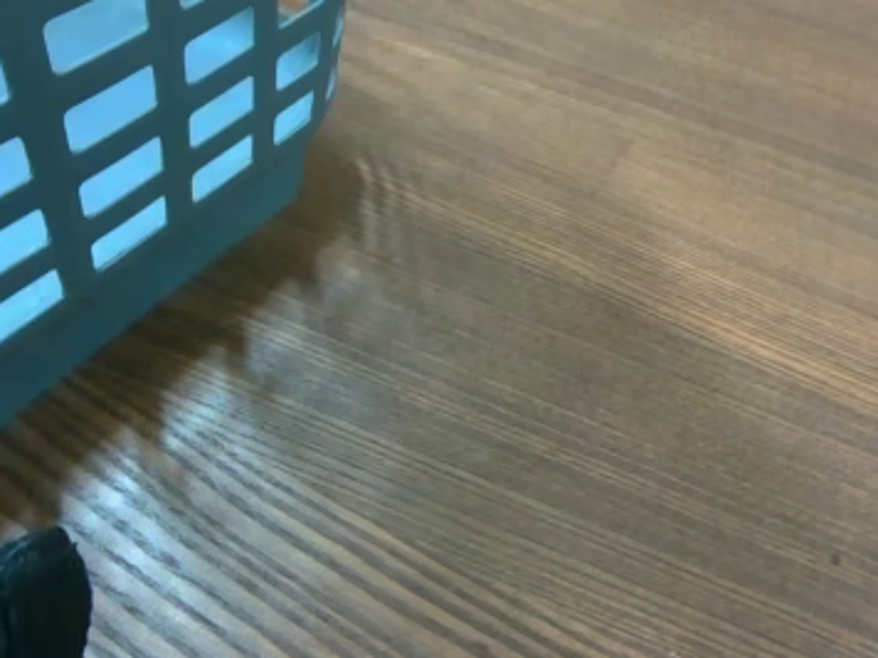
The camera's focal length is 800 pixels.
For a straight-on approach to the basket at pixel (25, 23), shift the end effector 9.1 centimetres left and 5.1 centimetres up.
